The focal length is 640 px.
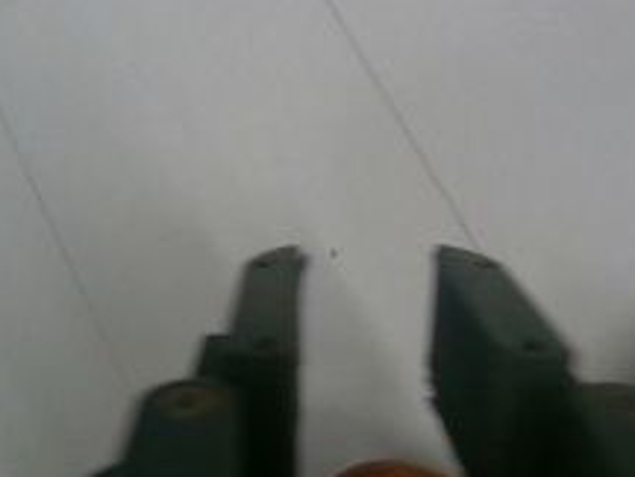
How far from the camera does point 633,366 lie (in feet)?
0.492

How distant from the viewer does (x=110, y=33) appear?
0.177 meters

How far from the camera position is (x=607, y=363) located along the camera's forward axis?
15.1cm

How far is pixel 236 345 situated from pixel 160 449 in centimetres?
1.8

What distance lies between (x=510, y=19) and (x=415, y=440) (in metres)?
0.110

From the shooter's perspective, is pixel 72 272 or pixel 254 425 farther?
pixel 72 272

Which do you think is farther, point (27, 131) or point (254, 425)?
point (27, 131)

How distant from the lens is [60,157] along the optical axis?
171 millimetres

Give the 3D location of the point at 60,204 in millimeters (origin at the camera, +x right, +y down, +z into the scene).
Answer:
(-68, -9, 168)

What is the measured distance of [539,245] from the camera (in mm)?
157

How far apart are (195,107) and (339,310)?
0.217ft

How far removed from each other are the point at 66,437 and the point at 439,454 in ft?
0.301

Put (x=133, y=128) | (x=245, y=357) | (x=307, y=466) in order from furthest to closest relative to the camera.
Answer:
(x=133, y=128) → (x=307, y=466) → (x=245, y=357)

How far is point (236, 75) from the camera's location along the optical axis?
6.78 inches

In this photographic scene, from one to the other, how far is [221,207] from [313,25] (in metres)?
0.055

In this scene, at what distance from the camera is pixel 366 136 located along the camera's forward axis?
166mm

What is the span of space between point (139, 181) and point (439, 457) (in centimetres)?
10.3

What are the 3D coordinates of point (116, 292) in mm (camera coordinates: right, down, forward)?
(-51, 14, 162)

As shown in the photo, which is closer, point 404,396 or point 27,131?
point 404,396

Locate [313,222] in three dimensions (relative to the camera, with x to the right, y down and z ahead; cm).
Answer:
(-0.1, -0.4, 16.3)

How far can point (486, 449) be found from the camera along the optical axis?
0.257ft

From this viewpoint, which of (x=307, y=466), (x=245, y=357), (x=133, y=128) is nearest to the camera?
(x=245, y=357)

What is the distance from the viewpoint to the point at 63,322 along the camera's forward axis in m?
0.162
